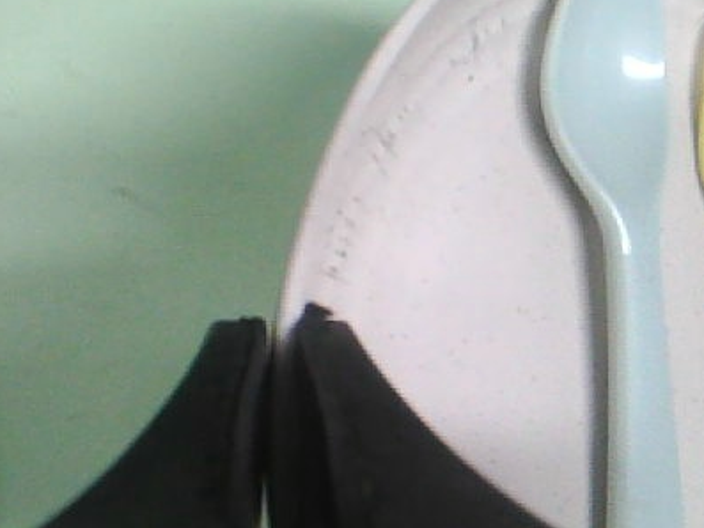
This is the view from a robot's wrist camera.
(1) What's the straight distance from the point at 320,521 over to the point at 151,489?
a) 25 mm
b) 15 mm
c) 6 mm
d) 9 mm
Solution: a
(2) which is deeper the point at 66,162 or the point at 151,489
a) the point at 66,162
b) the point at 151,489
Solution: a
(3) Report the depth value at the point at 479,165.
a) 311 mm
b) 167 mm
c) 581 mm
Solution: b
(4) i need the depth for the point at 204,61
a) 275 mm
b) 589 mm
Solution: a
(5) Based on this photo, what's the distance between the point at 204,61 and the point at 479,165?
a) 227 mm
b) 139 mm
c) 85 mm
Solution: b
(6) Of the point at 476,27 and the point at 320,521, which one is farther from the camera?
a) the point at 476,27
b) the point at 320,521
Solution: a
